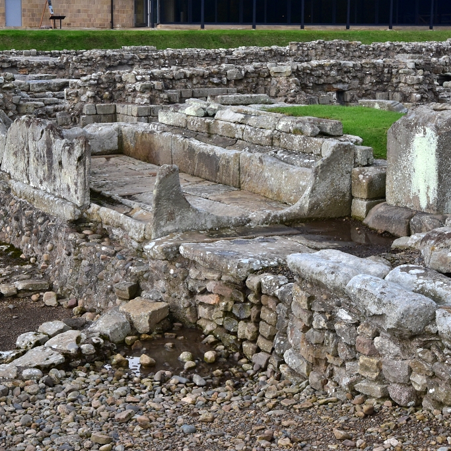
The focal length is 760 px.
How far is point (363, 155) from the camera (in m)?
7.277
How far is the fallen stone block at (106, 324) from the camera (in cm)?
614.5
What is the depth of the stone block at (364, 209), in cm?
716.4
